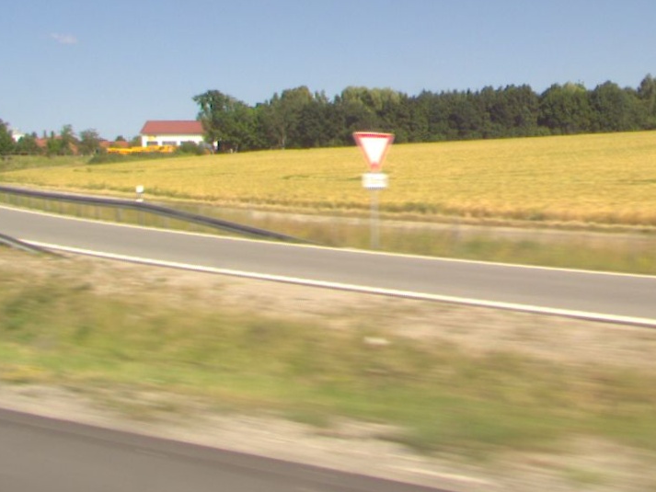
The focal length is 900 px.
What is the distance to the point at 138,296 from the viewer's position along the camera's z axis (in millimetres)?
14792

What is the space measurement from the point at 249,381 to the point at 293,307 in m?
3.37

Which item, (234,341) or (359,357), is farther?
(234,341)

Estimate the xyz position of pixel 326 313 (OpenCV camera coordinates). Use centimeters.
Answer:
(2, 82, 1175)

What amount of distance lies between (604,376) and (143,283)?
920cm

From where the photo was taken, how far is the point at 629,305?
443 inches

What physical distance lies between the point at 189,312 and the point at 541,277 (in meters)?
6.12

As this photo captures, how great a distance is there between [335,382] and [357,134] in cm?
1578

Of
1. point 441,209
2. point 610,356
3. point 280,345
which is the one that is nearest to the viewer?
point 610,356

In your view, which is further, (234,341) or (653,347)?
(234,341)

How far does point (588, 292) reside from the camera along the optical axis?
13.0 m

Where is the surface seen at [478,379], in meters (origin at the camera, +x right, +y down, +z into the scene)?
(1.46, 1.23, 8.64)

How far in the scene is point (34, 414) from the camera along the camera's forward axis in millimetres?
7435

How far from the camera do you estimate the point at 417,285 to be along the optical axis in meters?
14.0

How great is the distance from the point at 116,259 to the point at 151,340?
641 centimetres

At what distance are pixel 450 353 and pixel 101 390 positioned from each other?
3324 millimetres

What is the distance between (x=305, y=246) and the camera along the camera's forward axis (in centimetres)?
2335

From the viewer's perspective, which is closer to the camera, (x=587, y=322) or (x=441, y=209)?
(x=587, y=322)

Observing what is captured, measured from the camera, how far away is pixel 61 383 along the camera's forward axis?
8.96 meters

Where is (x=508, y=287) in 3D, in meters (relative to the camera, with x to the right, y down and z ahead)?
(2.79, 0.62, 13.77)

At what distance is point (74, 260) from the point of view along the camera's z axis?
18838 mm

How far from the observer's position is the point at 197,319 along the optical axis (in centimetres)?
1285

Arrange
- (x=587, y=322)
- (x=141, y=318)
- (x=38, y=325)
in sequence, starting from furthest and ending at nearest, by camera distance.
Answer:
(x=38, y=325)
(x=141, y=318)
(x=587, y=322)
